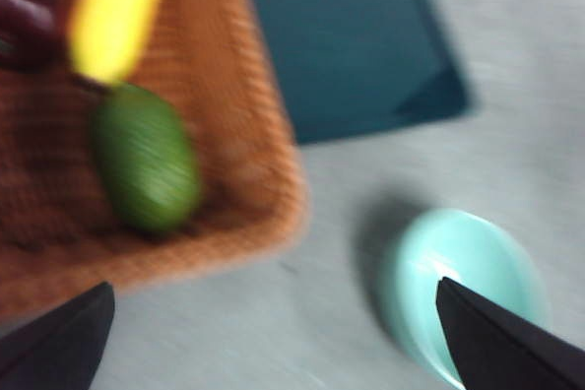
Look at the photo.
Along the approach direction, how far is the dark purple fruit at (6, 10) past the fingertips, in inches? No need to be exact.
6 inches
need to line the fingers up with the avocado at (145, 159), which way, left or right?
Left
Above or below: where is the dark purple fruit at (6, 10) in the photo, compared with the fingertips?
Above
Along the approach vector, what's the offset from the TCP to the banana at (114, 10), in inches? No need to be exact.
7 inches
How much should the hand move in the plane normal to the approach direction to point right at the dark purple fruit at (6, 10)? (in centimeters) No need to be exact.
14 centimeters left, then 7 centimeters up
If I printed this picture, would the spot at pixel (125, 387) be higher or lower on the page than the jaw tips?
Lower
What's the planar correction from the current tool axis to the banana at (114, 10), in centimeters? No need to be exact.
10 centimeters left, then 7 centimeters up
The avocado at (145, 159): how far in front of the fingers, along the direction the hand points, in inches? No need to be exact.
5 inches
